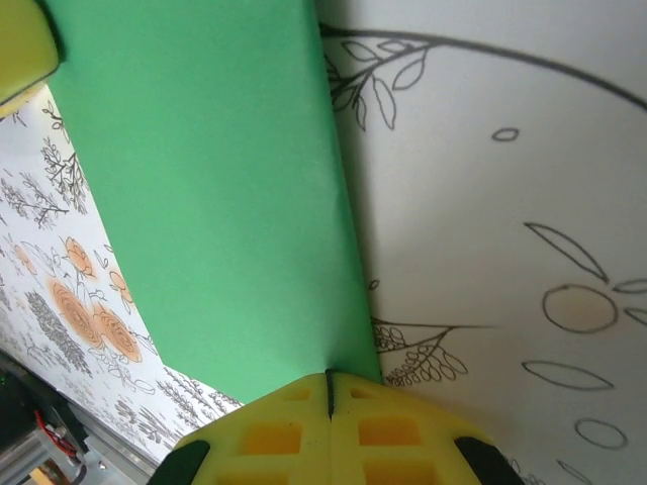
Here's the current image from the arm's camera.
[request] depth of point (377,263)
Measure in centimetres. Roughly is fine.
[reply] 7
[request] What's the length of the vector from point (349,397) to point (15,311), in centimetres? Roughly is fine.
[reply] 30
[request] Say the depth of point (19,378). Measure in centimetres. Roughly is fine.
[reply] 38
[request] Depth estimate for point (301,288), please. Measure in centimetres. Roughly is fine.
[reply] 8
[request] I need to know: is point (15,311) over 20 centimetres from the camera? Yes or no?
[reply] yes
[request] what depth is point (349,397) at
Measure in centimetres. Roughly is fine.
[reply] 8
